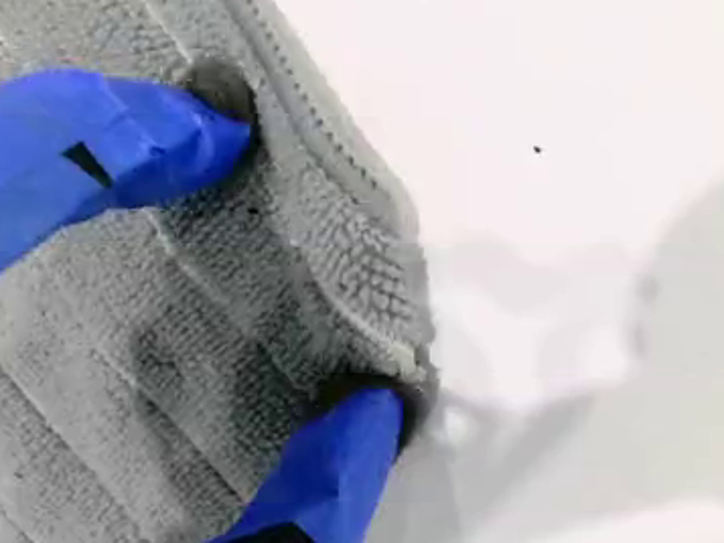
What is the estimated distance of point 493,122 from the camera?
12.4cm

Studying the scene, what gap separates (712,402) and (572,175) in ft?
0.116

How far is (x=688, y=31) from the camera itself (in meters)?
0.109

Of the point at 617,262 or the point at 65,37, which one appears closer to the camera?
the point at 617,262

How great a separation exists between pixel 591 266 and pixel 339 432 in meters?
0.043

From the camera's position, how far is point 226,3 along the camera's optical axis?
0.476ft

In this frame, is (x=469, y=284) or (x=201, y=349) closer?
(x=469, y=284)

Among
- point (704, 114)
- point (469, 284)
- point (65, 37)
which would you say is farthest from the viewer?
point (65, 37)

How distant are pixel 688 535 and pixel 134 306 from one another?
0.103 m

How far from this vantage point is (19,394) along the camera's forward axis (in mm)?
190

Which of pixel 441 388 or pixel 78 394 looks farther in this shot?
pixel 78 394

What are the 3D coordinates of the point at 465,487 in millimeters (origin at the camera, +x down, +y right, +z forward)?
(34, 16, 140)

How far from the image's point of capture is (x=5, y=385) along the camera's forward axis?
191 mm

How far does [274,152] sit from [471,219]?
0.036 m

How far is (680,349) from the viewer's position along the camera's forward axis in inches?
4.61

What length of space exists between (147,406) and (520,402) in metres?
0.076

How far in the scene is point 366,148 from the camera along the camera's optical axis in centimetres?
13.6

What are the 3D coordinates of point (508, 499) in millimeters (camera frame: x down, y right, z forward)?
(35, 22, 136)

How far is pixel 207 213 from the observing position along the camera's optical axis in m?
0.157

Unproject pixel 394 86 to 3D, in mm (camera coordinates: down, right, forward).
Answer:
(-26, 5, 131)

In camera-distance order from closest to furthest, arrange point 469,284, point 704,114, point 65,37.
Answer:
point 704,114
point 469,284
point 65,37

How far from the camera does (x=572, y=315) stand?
124 millimetres

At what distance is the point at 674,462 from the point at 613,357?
17 mm
